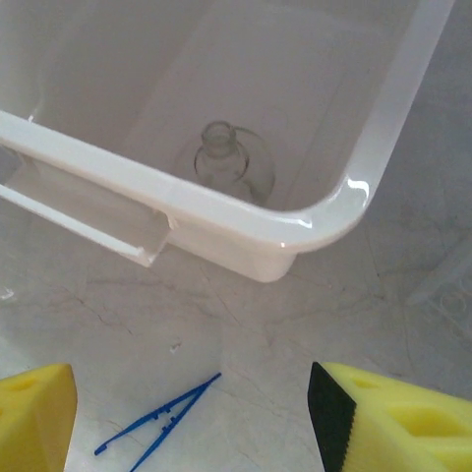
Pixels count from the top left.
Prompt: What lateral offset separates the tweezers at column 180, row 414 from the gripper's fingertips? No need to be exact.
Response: left by 6 mm

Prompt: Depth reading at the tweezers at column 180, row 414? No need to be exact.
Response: 278 mm

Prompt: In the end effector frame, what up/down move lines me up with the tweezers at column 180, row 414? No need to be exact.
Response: down by 165 mm

